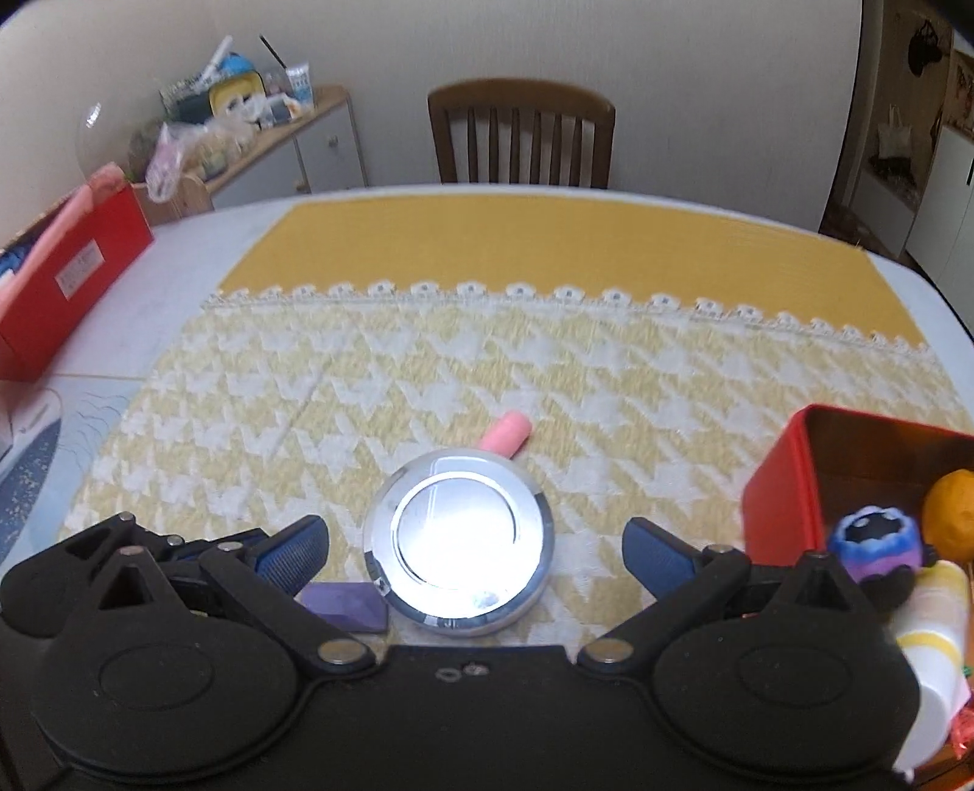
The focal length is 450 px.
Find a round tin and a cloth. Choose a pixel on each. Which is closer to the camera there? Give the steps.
Round tin: pixel (460, 539), depth ≈ 16.9 cm
Cloth: pixel (427, 378), depth ≈ 27.2 cm
Depths: 16.9 < 27.2
Closer: round tin
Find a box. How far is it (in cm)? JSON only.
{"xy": [786, 493], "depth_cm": 15.5}
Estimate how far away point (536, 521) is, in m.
0.170
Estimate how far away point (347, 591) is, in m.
0.179
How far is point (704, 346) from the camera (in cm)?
27.3
